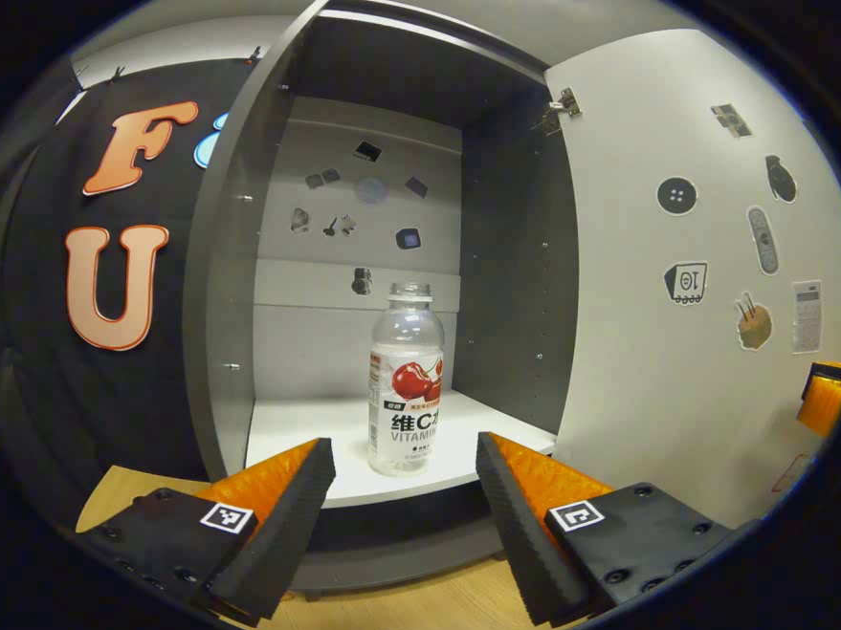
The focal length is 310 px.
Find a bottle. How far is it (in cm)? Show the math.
Pixel: (407, 337)
Endpoints: (370, 377), (441, 381)
Size in pixels = √((441 - 370)² + (381 - 377)²) = 71 px
Physical size ≈ 5.8 cm
Distance = focal length · physical size / size in pixels = 310 · 5.8 / 71 = 25.3 cm
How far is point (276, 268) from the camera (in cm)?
42.7
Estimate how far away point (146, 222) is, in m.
0.451
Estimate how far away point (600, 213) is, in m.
0.266
